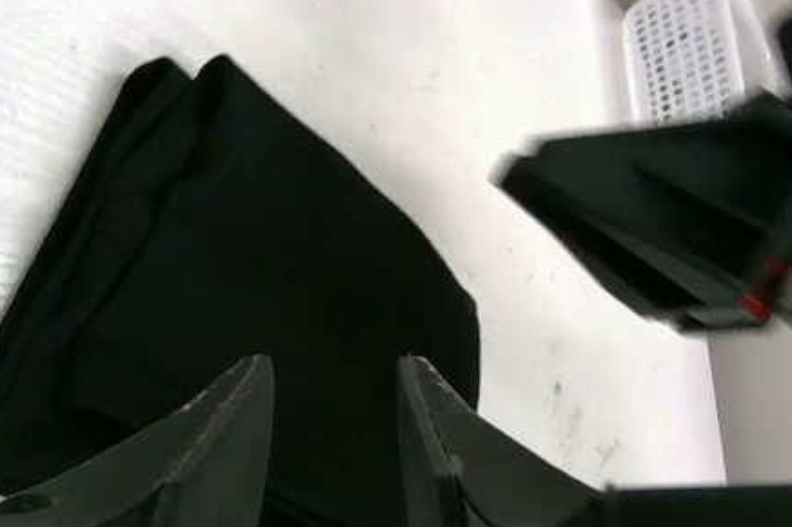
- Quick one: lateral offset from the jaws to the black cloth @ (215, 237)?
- 4.2 centimetres to the left
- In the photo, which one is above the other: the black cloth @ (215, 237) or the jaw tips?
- the black cloth @ (215, 237)
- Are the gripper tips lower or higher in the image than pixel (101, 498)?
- higher
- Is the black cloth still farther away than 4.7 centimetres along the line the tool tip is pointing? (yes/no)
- yes
